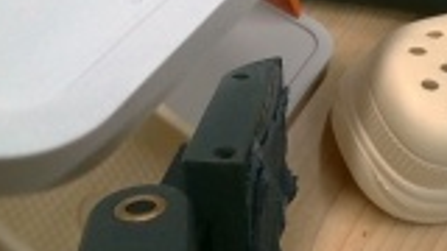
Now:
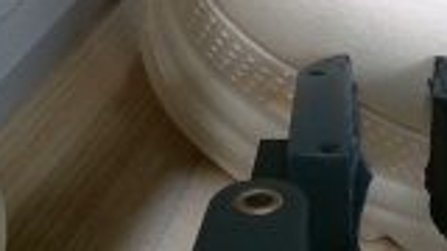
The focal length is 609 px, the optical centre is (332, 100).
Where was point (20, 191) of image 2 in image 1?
hidden
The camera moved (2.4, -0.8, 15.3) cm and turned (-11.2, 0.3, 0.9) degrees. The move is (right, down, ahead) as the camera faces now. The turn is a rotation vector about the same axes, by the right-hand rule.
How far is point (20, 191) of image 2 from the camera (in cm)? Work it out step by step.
In image 1: hidden, so can't triangulate
Depth by eye ≈ 13.2 cm
